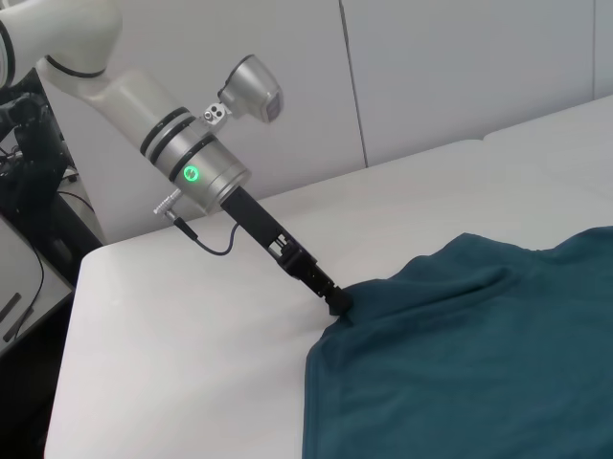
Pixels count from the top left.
Q: Estimate, in the real 3D scene, the distance from the surface at <424, 396> to the shirt at pixel <478, 355>. Give it in centimetres. No need to be exact.
A: 6
Q: For the surface at <537, 221> and the surface at <424, 396>, how much farther from the camera is the first in centimetres? No need to be exact.
A: 20
Q: Does the camera see the shirt at pixel <478, 355> from a shorter distance than the surface at <326, 263>? (yes/no)
A: yes
Q: Which is the more distant of the surface at <574, 225> and the surface at <46, 186>?
A: surface at <46, 186>
Q: For this image, determine the depth of the surface at <149, 389>. Give it in centimetres. No need to be exact.
A: 51
Q: What's the camera depth reading for the surface at <160, 243> in centimetres? No need to be exact.
A: 78
Q: Estimate how far the surface at <326, 263> lies from the surface at <574, 225> in the physical scene. Give it in centimetres. No need to be exact.
A: 26
Q: How far apart, point to point, are the surface at <46, 186> and the surface at <160, 243> in centimetres? No need to be exact.
A: 93
